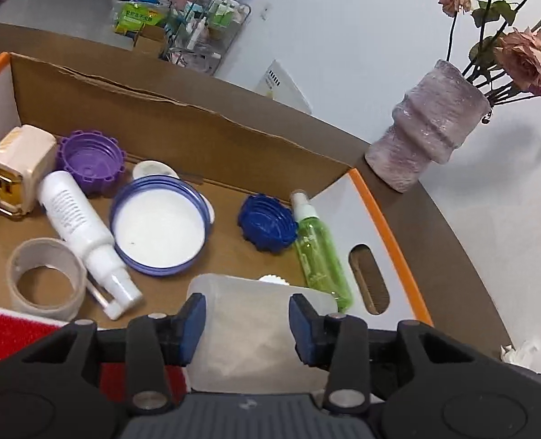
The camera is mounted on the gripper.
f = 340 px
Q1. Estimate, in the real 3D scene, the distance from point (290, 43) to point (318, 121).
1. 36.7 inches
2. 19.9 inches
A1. 1

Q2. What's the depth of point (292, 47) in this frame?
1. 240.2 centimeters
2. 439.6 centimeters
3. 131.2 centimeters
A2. 3

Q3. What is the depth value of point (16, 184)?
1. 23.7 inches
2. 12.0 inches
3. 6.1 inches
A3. 3

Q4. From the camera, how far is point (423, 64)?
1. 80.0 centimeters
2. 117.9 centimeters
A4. 1

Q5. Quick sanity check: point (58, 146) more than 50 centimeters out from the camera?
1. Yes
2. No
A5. 2

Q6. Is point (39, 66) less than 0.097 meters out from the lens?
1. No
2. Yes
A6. 1

